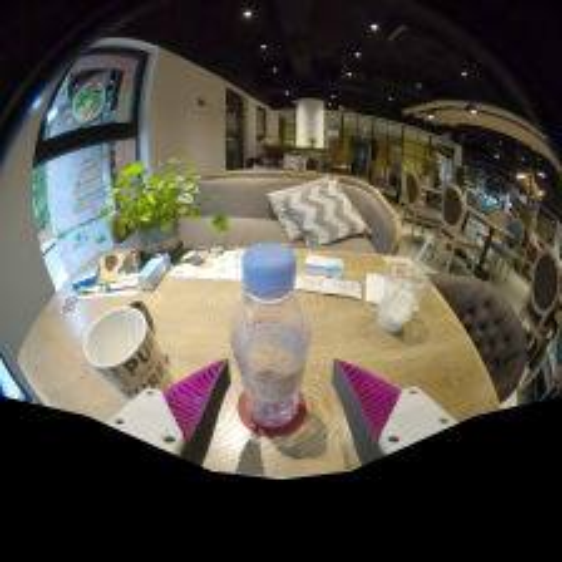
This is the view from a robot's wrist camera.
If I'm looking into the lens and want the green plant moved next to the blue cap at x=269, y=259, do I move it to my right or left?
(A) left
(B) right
A
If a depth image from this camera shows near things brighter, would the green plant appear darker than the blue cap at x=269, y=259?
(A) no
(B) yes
B
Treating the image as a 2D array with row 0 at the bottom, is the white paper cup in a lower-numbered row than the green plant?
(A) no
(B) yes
B
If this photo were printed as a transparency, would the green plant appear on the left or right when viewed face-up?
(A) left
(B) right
A
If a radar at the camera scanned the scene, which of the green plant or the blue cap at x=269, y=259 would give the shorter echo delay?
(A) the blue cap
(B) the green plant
A
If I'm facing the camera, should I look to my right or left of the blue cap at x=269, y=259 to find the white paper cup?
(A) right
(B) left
A
